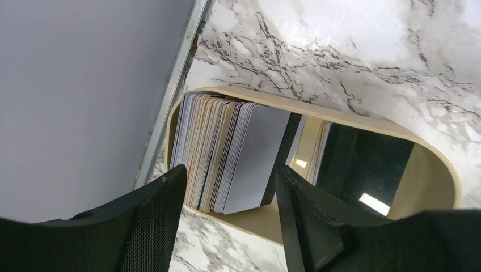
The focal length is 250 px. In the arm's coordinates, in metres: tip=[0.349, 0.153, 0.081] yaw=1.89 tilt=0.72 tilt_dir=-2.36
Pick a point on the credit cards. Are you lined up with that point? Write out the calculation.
Credit cards: pixel (226, 153)
Going straight down, the gripper lands at: (243, 158)
Offset right in the picture: about -0.010 m
Offset up in the picture: about 0.004 m
Picture right, in the arm's axes = (cos(yaw), sin(yaw)) = (cos(1.89), sin(1.89)) = (-0.314, 0.949)
Picture up, in the arm's axes = (-sin(yaw), cos(yaw)) = (-0.949, -0.314)
Move = offset right * picture right + offset up * picture up = -0.010 * (-0.314, 0.949) + 0.004 * (-0.949, -0.314) = (-0.001, -0.011) m
Goal = tip + move = (0.349, 0.153) + (-0.001, -0.011) = (0.348, 0.142) m
Length of the move = sqrt((-0.001)^2 + (-0.011)^2) = 0.011 m
Lined up (within 0.02 m)? 0.011 < 0.02, so yes
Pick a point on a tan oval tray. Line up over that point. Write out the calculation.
Tan oval tray: pixel (363, 122)
Going straight down, the gripper lands at: (243, 158)
Offset right in the picture: about 0.073 m
Offset up in the picture: about 0.030 m
Picture right, in the arm's axes = (cos(yaw), sin(yaw)) = (cos(1.89), sin(1.89)) = (-0.314, 0.949)
Picture up, in the arm's axes = (-sin(yaw), cos(yaw)) = (-0.949, -0.314)
Move = offset right * picture right + offset up * picture up = 0.073 * (-0.314, 0.949) + 0.030 * (-0.949, -0.314) = (-0.051, 0.060) m
Goal = tip + move = (0.349, 0.153) + (-0.051, 0.060) = (0.298, 0.213) m
Length of the move = sqrt((-0.051)^2 + 0.060^2) = 0.079 m
Lined up to begin with (within 0.02 m)? 0.079 >= 0.02, so no
